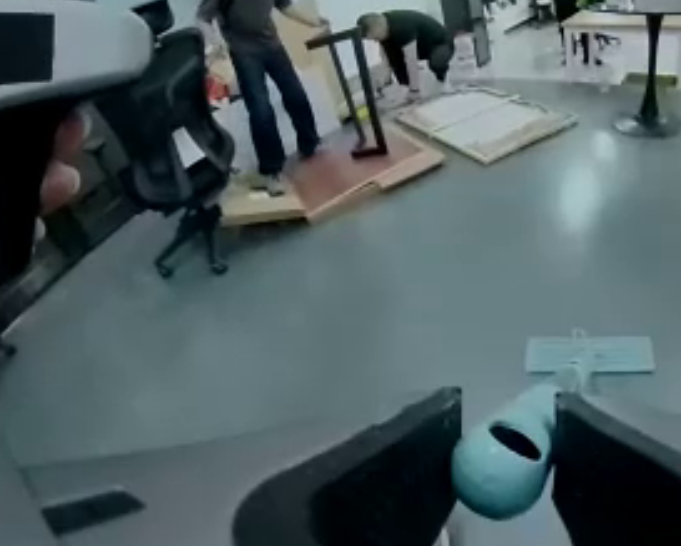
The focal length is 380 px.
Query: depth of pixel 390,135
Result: About 86.3 in.
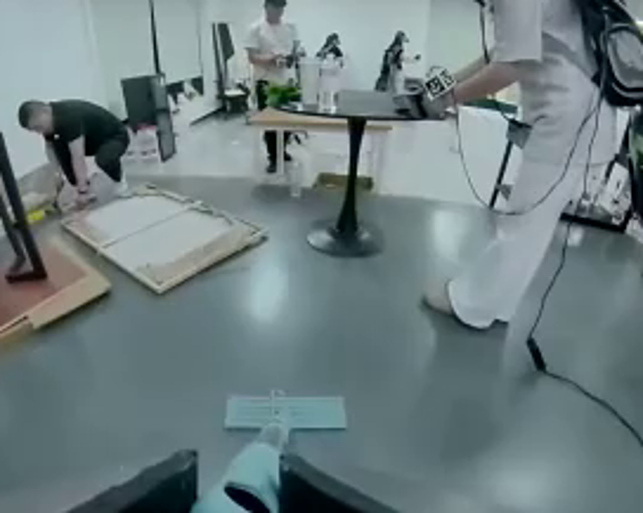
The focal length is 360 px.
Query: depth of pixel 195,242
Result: About 65.2 in.
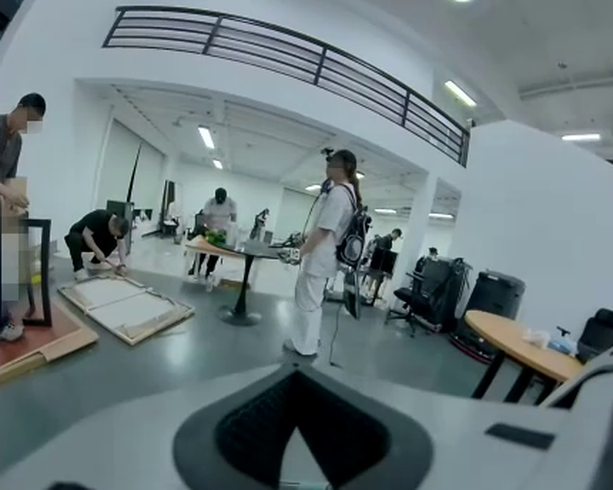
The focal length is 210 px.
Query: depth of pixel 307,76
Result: About 93.8 in.
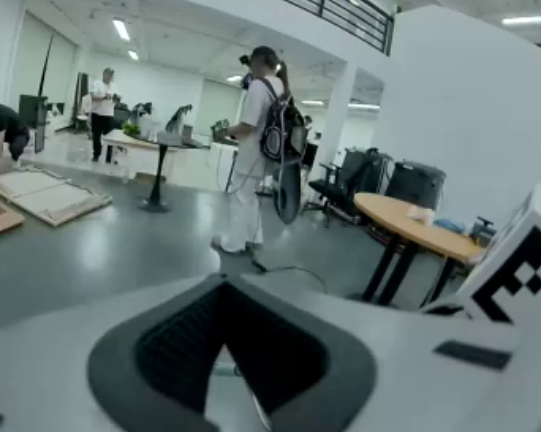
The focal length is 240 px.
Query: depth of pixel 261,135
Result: About 59.8 in.
